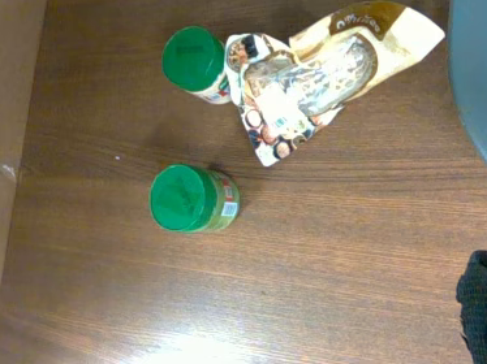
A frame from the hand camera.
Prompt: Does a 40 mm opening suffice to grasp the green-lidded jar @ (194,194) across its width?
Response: no

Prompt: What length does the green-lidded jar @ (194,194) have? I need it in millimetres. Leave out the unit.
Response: 94

